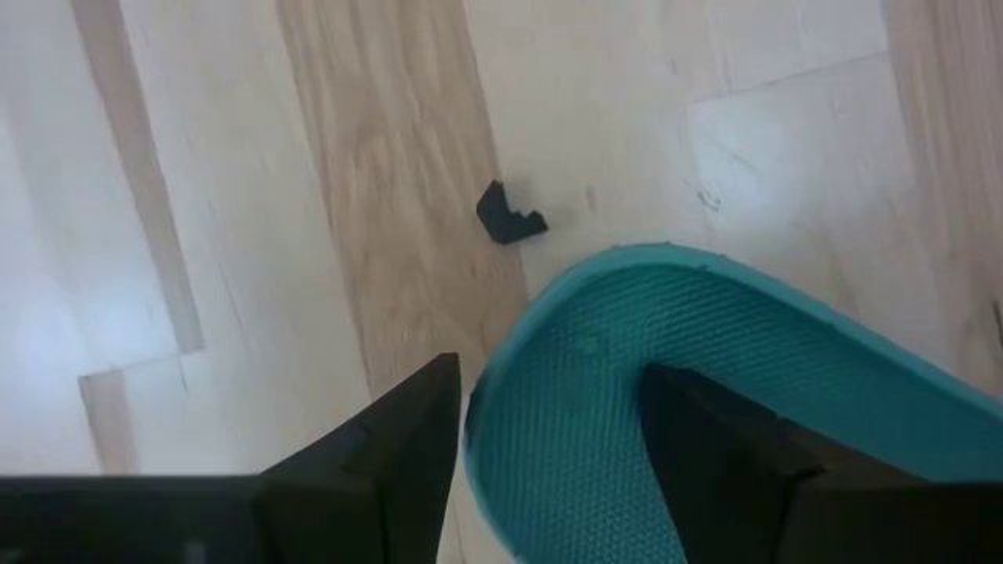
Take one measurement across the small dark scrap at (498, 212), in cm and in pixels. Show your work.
True size ≈ 1.2 cm
Endpoints: (481, 198), (529, 236)
Size in the image = sqrt((529 - 481)^2 + (236 - 198)^2) = 61 px
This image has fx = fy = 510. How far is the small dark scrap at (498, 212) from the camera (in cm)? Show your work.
Distance from the camera = focal length * true size / size in the image = 510 * 1.2 / 61 = 10.0 cm
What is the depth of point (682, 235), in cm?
9.7
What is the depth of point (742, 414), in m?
0.075
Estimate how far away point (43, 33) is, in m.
0.109
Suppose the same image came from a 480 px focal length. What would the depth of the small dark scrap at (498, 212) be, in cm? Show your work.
Distance from the camera = focal length * true size / size in the image = 480 * 1.2 / 61 = 9.4 cm
